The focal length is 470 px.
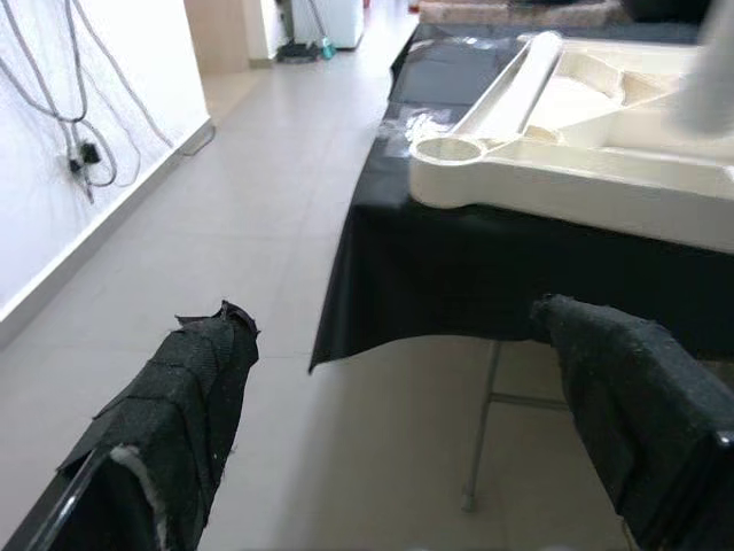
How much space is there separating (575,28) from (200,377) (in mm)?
1046

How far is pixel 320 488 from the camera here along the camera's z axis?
0.905 metres

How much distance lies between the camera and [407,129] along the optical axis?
459 millimetres

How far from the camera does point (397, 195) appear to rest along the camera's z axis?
13.41 inches

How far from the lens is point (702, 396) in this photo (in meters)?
0.062

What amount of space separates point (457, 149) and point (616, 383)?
0.293 metres

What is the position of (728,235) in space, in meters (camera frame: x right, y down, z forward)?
(0.216, -0.024, 0.272)

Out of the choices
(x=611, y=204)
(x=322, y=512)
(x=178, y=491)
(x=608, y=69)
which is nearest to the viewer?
(x=178, y=491)

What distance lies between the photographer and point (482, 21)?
1.263 meters

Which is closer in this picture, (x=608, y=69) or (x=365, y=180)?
(x=365, y=180)

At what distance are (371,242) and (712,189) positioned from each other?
21.7 cm

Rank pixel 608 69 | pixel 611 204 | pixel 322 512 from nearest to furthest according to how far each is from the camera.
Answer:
pixel 611 204
pixel 608 69
pixel 322 512

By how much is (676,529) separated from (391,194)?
29.5 centimetres

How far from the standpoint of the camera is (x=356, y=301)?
0.323 meters

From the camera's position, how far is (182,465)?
0.069 m

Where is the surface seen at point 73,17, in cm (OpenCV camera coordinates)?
(-91.8, -80.5, 143.0)

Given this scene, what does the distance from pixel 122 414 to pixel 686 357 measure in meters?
0.083

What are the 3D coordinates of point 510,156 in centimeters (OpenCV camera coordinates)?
(10.3, -8.6, 33.2)

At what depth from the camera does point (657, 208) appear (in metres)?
0.279

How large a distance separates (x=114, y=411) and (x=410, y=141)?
1.308 ft

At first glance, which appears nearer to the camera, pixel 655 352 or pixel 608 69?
pixel 655 352

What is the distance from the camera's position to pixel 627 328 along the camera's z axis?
0.248 feet

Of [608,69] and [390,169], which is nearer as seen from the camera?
[390,169]
